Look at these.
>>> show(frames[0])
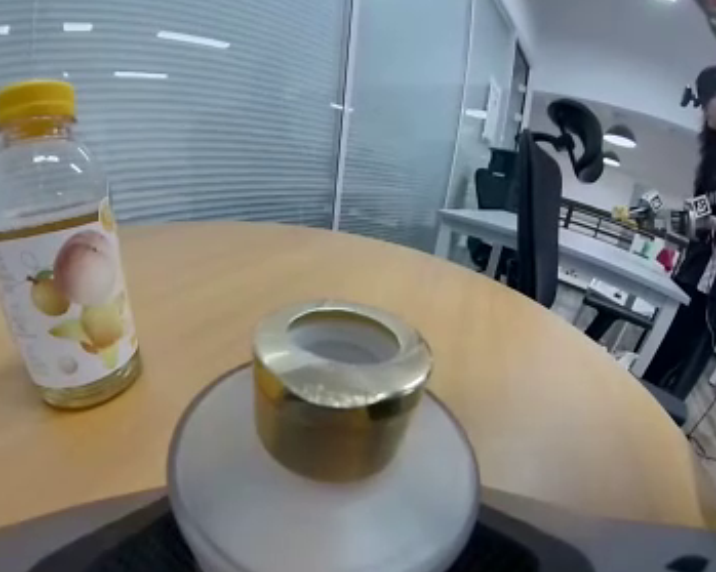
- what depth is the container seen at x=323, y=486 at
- About 45 mm.
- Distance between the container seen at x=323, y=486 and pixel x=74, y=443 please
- About 152 mm.
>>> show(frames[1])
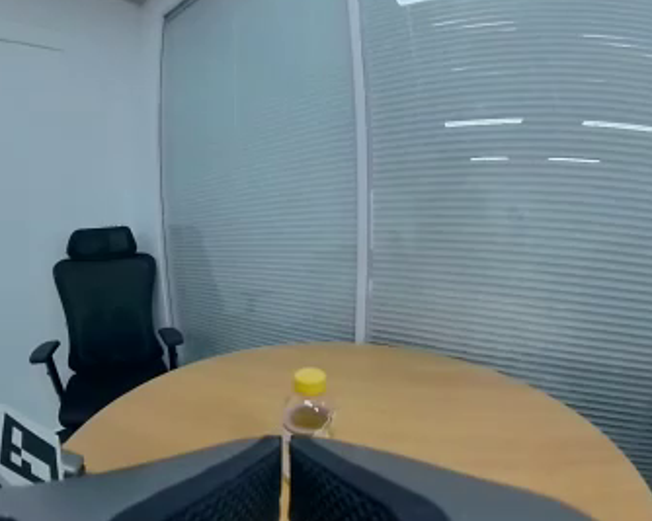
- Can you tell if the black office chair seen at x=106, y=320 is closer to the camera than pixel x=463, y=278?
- No.
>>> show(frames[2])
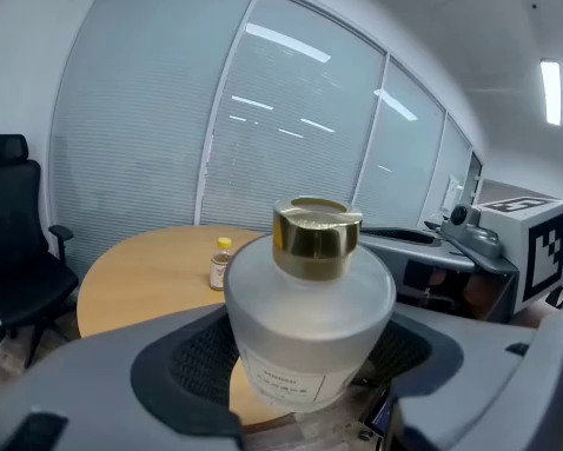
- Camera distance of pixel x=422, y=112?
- About 1239 mm.
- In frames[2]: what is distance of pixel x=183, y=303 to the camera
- About 466 mm.
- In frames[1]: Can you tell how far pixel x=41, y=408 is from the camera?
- About 972 mm.
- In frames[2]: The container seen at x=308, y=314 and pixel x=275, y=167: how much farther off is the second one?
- About 1029 mm.
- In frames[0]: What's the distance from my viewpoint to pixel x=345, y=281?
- About 371 mm.
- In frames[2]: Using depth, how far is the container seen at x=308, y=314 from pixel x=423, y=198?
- About 2261 mm.
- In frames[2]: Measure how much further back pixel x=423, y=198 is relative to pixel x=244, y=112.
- About 715 mm.
